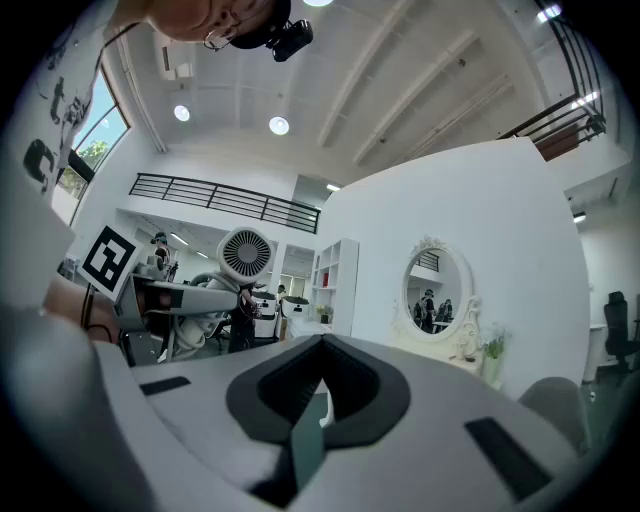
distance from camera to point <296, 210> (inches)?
Depth: 164.9 in.
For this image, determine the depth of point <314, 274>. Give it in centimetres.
Looks like 269.6 cm.
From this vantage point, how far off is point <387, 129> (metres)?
The camera is 3.593 m from point <387, 129>.
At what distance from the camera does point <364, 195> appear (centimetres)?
Looks like 210.2 cm.
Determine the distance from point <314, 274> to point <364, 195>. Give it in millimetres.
The distance is about 1561 mm.
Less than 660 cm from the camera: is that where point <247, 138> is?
Yes
